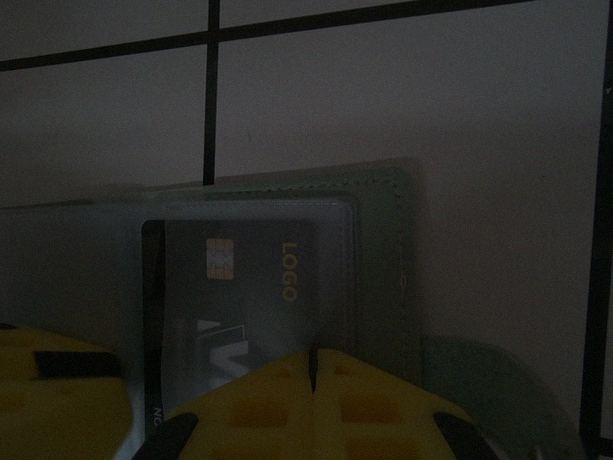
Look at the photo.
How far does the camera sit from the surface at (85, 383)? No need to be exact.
Approximately 9 cm.
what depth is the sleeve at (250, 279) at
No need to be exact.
It's about 10 cm away.
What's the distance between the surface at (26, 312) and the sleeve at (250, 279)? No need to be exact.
Straight line: 9 cm.
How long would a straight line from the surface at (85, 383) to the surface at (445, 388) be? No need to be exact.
The distance is about 9 cm.
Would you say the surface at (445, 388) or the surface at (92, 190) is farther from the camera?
the surface at (92, 190)
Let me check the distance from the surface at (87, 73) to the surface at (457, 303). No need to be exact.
They're about 14 cm apart.
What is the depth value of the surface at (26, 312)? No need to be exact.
13 cm, roughly.
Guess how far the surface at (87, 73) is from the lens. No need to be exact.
Its depth is about 13 cm.
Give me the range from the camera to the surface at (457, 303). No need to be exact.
9 cm from the camera.
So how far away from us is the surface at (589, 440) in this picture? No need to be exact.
Approximately 8 cm.
